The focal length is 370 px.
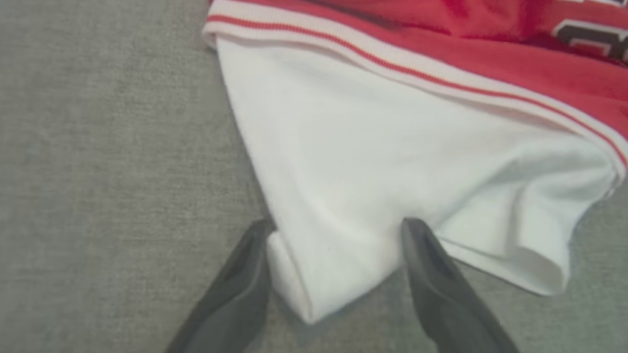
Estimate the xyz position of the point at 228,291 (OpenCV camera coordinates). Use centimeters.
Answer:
(-1.9, 2.5, 8.0)

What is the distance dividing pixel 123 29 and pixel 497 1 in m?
0.14

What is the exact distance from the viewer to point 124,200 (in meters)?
0.10

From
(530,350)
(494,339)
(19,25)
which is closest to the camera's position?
(494,339)

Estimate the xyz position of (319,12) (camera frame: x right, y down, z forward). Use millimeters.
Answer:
(2, -59, 136)

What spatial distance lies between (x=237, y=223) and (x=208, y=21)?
7.1 cm

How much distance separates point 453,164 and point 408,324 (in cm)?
5.2

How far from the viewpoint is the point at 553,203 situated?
0.11 metres

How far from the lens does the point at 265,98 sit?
123 mm

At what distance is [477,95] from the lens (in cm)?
12.9

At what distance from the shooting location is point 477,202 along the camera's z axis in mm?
113

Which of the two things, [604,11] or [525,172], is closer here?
[525,172]

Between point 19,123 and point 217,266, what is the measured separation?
7.0 cm

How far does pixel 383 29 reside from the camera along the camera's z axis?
0.14 m

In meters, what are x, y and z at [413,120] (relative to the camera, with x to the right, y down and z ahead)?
(0.034, -0.019, 0.127)

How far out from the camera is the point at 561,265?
101mm

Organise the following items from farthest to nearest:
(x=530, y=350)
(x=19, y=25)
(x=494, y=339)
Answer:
(x=19, y=25) > (x=530, y=350) > (x=494, y=339)

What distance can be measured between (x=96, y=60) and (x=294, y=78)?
63mm

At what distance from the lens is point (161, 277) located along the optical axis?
0.10 metres

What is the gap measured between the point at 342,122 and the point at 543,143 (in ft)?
0.22

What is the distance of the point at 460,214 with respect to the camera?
0.369 feet

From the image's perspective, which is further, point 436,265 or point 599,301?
point 599,301
